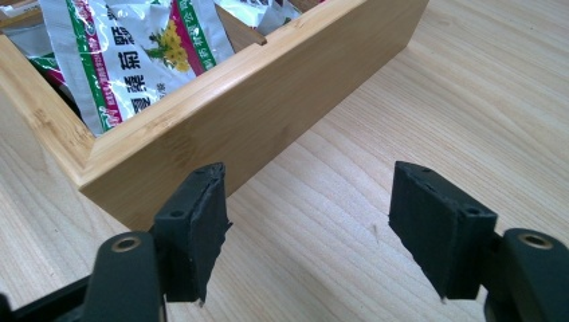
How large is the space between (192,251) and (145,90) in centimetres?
8.0

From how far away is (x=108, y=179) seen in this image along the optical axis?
85 millimetres

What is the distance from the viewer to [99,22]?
10.8cm

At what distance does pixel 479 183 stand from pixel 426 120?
5.1cm

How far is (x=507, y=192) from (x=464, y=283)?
131 mm

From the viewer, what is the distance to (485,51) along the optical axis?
23.3cm

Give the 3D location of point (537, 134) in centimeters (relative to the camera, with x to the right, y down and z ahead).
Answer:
(16.8, -1.7, 19.2)

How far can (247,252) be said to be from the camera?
0.476 feet

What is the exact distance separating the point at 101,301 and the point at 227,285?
0.095m

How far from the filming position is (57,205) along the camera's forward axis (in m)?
0.152

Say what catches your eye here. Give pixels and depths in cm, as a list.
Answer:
- box wall (255,114): 12.5 cm

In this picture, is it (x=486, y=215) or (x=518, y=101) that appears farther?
(x=518, y=101)

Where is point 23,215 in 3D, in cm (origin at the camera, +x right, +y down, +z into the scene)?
(-13.4, 2.8, 14.9)

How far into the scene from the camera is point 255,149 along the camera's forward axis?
0.147m

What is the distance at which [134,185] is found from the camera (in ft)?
0.315

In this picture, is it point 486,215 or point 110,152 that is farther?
point 110,152

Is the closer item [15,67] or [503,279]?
[503,279]

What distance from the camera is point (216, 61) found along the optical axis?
5.19 inches
